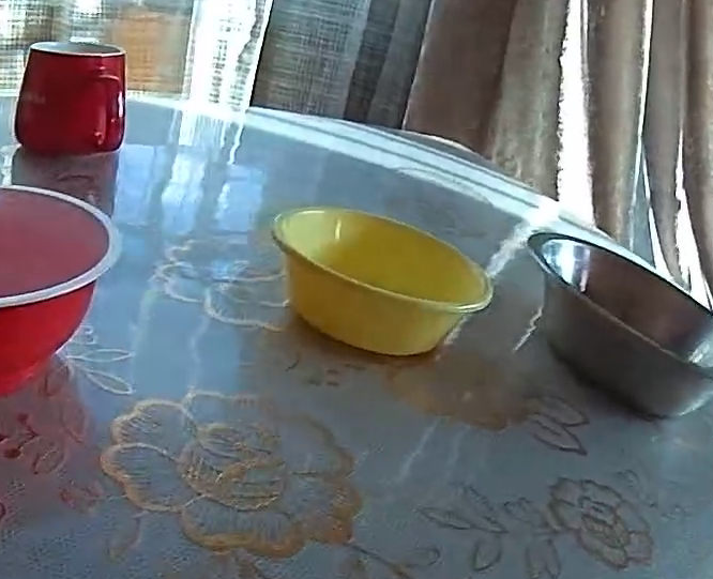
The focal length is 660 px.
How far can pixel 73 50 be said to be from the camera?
452 millimetres

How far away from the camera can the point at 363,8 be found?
109.0 centimetres

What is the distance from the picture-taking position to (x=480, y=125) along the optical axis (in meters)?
1.149

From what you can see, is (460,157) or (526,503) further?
(460,157)

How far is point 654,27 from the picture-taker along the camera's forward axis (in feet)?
3.679

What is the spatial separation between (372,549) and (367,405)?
0.084 meters

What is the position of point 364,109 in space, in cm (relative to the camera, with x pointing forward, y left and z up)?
(117.5, -2.2, 33.1)

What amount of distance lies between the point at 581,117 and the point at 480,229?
1.913 ft

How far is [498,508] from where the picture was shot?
0.798ft

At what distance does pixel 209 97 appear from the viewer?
1.044 m

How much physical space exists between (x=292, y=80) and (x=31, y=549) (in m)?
1.036

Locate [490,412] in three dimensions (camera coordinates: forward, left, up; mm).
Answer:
(307, -65, -57)

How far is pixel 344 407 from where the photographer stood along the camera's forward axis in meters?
0.272

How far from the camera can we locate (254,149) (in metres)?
0.616

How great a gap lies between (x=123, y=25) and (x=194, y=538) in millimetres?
934

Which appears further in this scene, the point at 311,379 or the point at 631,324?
the point at 631,324

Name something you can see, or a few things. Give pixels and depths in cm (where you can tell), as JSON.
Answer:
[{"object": "yellow bowl", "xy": [382, 280]}, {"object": "red mug", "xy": [67, 100], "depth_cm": 44.5}, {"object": "steel bowl", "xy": [638, 328]}]

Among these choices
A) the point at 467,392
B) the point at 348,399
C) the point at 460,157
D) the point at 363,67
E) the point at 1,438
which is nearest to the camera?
the point at 1,438
